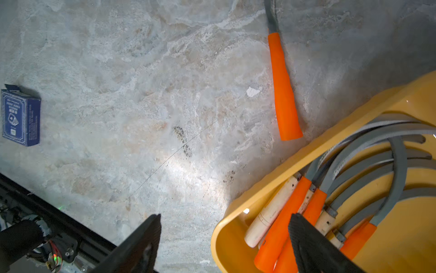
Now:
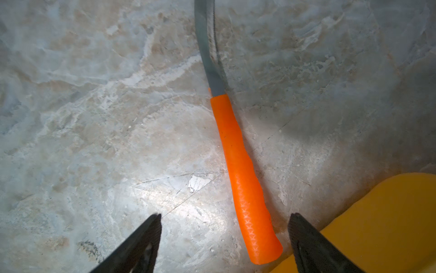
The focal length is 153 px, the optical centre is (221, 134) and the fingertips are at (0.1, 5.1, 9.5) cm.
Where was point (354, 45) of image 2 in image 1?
[363, 5]
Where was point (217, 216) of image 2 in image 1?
[261, 116]
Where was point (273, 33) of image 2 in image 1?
out of view
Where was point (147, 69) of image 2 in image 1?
[232, 17]
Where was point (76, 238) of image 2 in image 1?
[172, 124]
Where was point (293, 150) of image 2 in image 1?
[316, 73]
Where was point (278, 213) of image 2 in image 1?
[302, 118]
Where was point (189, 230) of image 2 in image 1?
[242, 124]
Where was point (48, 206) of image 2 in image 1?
[160, 101]
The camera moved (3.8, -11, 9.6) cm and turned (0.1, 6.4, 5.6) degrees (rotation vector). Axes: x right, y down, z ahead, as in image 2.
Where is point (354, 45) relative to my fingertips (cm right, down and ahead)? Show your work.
In image 1: (363, 5)
Lens distortion: small, but non-square pixels can throw off triangulation
Estimated depth ≈ 13.1 cm
Right of the camera ≈ 11.3 cm
Down from the camera ≈ -7.1 cm
From the fingertips = (right, down, depth) - fingertips = (11.3, -7.1, 13.1) - (0.1, 5.1, 9.5) = (11.2, -12.2, 3.6) cm
Between the fingers? no
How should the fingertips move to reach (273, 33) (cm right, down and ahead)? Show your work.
In image 1: out of view, so can't triangulate
Estimated depth ≈ 12.9 cm
Right of the camera ≈ 4.4 cm
Down from the camera ≈ -8.0 cm
From the fingertips = (right, down, depth) - fingertips = (4.4, -8.0, 12.9) - (0.1, 5.1, 9.5) = (4.3, -13.1, 3.4) cm
Between the fingers? no
